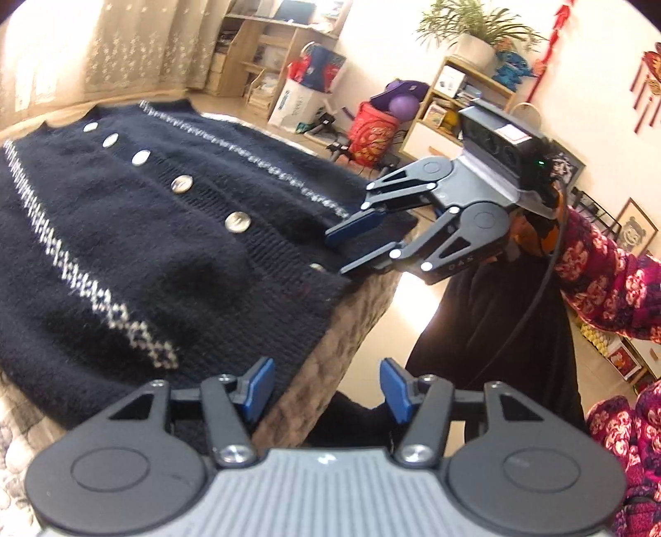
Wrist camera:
Input: I want to know how far the spot at 144,133 is from the camera. Report lengths in cm. Round it.
Output: 33
Input: whats closer to the camera the spot at 298,304 or the spot at 238,215
Output: spot at 298,304
Input: Looking at this photo, what's the depth of the spot at 430,427? Report lengths in cm. Round it.
Output: 7
Input: Which is nearest the camera out of the spot at 398,378 and the spot at 540,99?
Output: spot at 398,378
